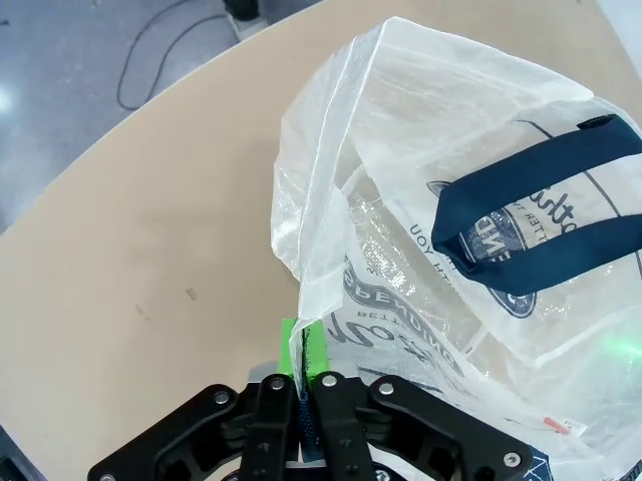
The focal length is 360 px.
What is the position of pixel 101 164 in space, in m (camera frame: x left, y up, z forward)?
(0.223, 0.082, 0.318)

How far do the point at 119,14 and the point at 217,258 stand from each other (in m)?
1.345

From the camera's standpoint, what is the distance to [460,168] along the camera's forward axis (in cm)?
24.3

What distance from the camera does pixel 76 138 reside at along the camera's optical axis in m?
1.072

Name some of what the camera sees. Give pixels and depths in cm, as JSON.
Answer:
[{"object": "bag", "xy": [451, 200], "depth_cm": 24.4}]

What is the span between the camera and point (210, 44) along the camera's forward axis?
3.677 ft

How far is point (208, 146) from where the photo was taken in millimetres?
333

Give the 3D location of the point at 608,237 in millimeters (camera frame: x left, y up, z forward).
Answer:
(-195, 5, 191)

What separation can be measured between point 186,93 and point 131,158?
0.085 metres

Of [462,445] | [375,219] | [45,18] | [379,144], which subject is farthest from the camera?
[45,18]

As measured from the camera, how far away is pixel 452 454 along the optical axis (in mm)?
78

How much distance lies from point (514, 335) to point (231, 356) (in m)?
0.269

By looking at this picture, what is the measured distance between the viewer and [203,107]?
0.330 metres

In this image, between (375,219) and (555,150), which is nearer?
(555,150)

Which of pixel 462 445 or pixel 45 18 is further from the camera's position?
pixel 45 18

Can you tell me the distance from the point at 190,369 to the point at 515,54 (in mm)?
538

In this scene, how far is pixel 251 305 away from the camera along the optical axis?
35.0 centimetres

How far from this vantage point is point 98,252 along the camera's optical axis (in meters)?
0.323
